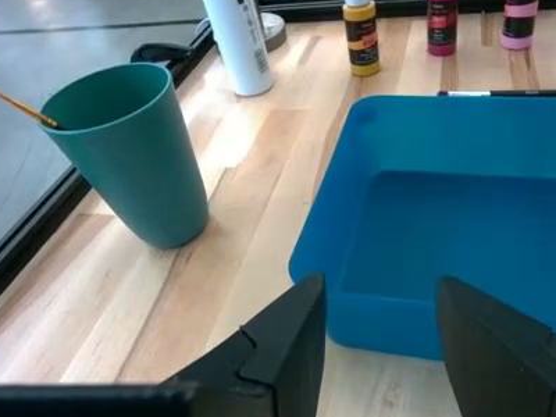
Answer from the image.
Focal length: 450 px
Which way would a fan aimed from the green cup at the tall white bottle located at (235,42) push the air, right or left as seen by the camera?
right
Which way should the wrist shift in the image, right or left, to go from hovering above the green cup to hovering above the tall white bottle located at (235,42)?
right
In a top-to-bottom list of what's in the photo, would the green cup be placed ahead of the tall white bottle located at (235,42)?
no
Which of the tall white bottle located at (235,42) or the green cup would a ball rolled straight from the camera at constant speed take longer to hit, if aimed at each in turn?
the tall white bottle
